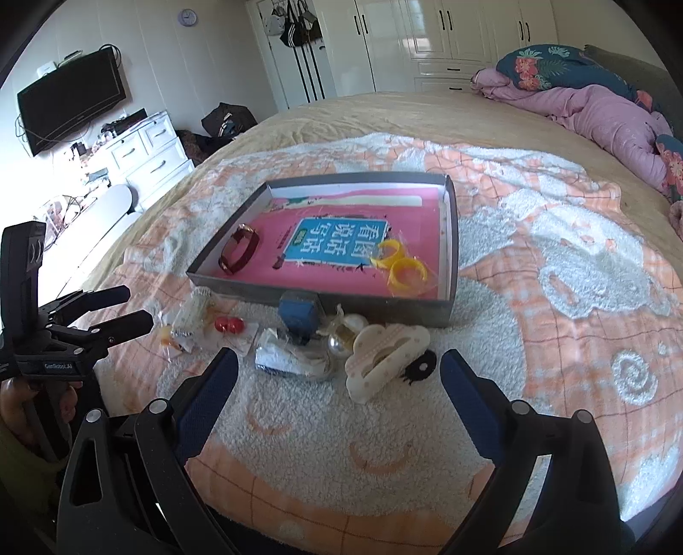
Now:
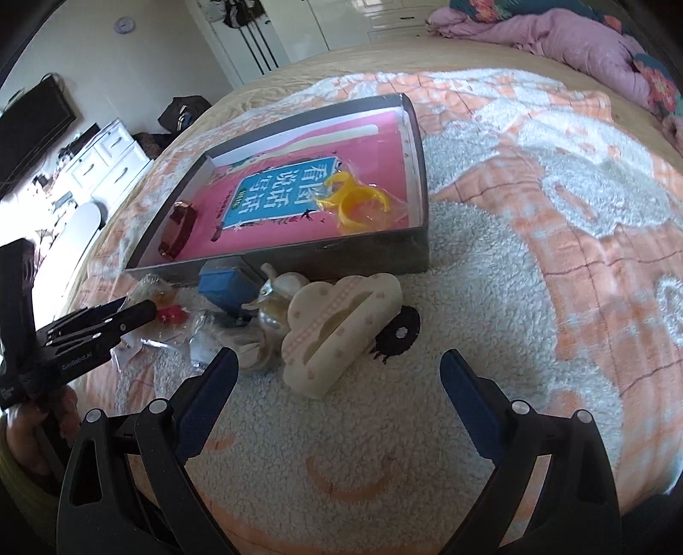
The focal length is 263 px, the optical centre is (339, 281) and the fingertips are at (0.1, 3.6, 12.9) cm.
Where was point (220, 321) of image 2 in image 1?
[291, 339]
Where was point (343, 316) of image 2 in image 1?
[390, 350]
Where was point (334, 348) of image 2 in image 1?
[384, 370]
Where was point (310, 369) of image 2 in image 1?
[367, 381]
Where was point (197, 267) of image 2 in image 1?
[269, 291]
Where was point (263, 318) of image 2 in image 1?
[332, 342]
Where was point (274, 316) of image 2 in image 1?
[342, 342]
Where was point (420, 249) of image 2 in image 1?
[445, 314]
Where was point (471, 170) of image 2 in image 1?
[489, 255]
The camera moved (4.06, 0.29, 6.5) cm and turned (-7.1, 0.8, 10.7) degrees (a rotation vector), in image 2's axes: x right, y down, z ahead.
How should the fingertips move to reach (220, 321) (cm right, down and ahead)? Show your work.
Same point in image 1: (291, 339)
Lens distortion: too large to triangulate
Estimated depth ~ 15.5 cm
Right of the camera ~ -7.6 cm
Down from the camera ~ 2.6 cm
Offset = (right, down, depth) - fingertips = (-7.6, 2.6, 15.5) - (0.1, 3.6, 12.9) = (-7.7, -1.0, 2.6) cm
Would the fingertips close on that exact spot? no
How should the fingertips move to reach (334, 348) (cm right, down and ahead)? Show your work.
Same point in image 1: (384, 370)
Lens distortion: too large to triangulate
Estimated depth ~ 11.8 cm
Right of the camera = (x - centre x) * depth / focal length = (334 - 339) * 11.8 / 263 = -0.2 cm
Down from the camera = (y - centre y) * depth / focal length = (348 - 281) * 11.8 / 263 = 3.0 cm
Offset = (right, down, depth) - fingertips = (-0.2, 3.0, 11.8) - (0.1, 3.6, 12.9) = (-0.3, -0.6, -1.1) cm
Would the fingertips close on that exact spot? yes
